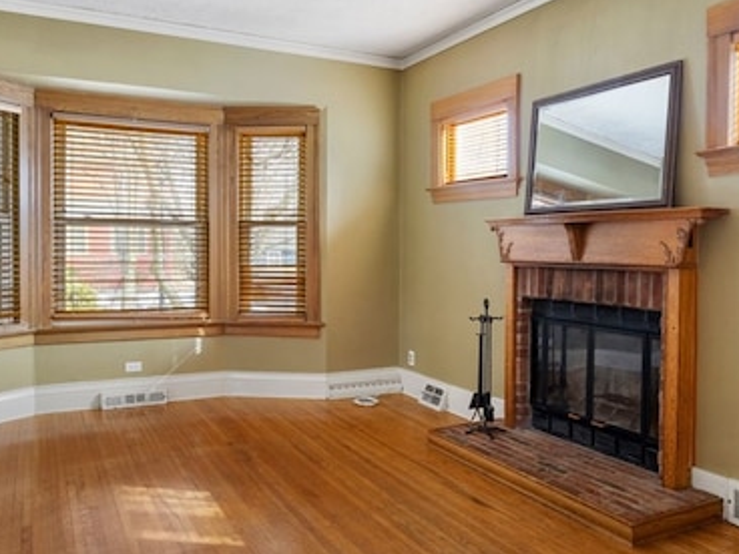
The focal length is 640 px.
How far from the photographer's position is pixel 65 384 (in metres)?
5.05

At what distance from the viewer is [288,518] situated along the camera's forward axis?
10.3 ft

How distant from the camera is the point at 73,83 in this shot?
4.72 m

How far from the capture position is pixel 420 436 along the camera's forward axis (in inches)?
177

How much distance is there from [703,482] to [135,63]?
15.2ft

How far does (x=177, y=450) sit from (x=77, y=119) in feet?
8.98

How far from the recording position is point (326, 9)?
4494mm

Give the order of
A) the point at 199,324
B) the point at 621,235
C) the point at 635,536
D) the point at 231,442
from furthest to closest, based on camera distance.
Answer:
1. the point at 199,324
2. the point at 231,442
3. the point at 621,235
4. the point at 635,536

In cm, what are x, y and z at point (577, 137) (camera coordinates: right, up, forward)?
(126, 85, 386)

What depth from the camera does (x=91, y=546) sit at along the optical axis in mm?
2846

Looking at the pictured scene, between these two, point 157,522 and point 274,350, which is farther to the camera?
point 274,350

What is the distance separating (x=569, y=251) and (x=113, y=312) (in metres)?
3.63

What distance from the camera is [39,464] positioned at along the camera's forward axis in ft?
12.7

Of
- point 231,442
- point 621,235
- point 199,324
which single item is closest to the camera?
point 621,235

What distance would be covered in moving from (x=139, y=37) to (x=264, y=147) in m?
1.30

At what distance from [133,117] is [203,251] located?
1.23 meters

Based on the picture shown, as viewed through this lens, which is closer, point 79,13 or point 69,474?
point 69,474

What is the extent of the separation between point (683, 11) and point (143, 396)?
461 centimetres

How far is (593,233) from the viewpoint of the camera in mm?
3624

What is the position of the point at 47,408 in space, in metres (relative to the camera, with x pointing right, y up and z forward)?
(-2.49, -1.01, 4.99)

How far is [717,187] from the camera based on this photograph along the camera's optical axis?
3.15 metres

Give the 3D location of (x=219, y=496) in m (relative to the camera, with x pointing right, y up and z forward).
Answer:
(-0.79, -1.15, 3.41)
